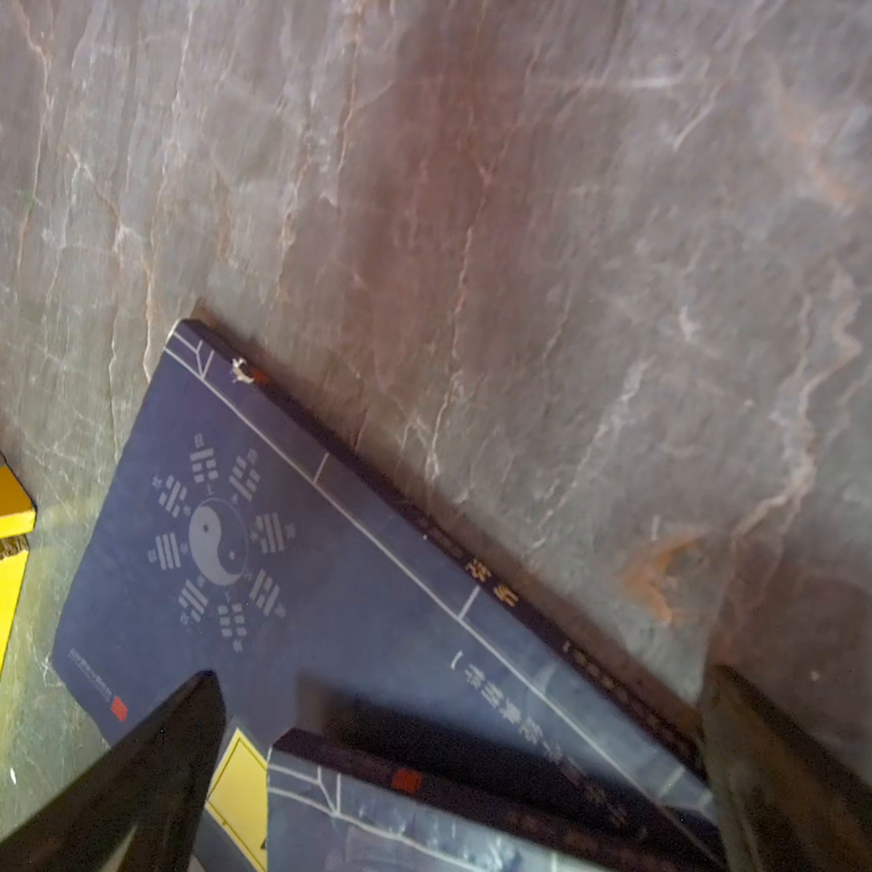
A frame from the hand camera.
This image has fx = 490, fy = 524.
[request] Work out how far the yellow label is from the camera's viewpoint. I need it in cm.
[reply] Estimated at 14.1cm.
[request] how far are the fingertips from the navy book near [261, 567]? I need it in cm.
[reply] Something like 6.7cm.
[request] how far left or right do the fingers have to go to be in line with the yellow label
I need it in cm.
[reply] 6.1cm to the left, approximately.
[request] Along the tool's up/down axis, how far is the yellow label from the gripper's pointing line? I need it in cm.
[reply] Offset is 6.7cm down.
